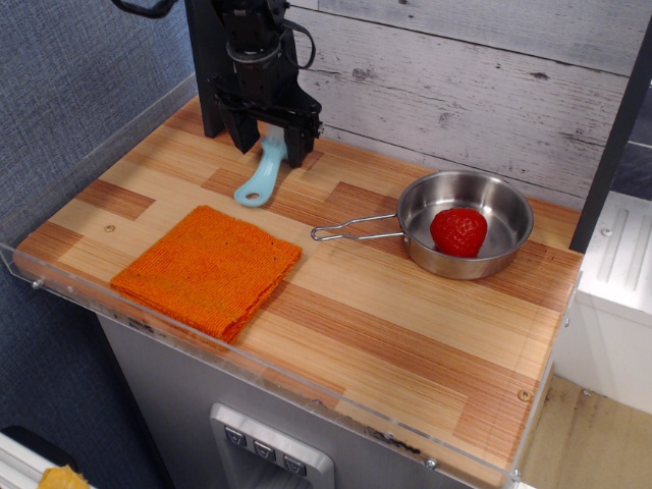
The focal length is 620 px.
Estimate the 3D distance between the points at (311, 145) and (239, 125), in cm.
6.3
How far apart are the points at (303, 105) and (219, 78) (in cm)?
8.0
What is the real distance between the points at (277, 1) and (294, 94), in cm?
7.8
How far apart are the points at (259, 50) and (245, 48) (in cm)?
1.1
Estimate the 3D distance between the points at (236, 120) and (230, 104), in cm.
1.5
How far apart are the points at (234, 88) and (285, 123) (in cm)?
5.0
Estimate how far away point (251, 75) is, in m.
0.473
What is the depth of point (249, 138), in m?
0.553
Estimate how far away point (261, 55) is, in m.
0.455
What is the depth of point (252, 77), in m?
0.475
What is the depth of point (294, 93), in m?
0.496
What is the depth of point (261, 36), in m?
0.442
